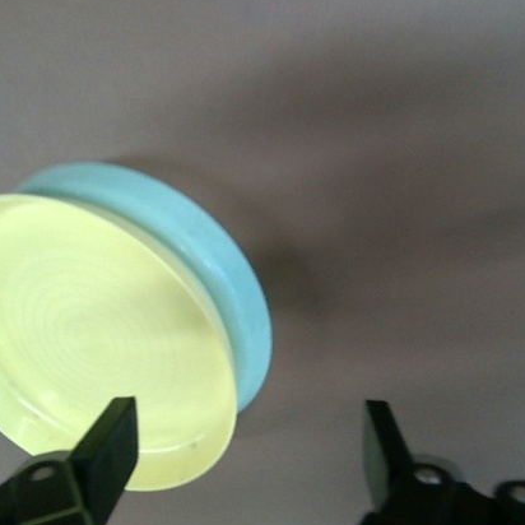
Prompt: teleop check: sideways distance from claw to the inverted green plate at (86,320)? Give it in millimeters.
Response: I'd say 92 mm to the left.

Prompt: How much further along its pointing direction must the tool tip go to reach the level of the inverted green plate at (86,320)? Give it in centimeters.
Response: 9.4 cm or so.

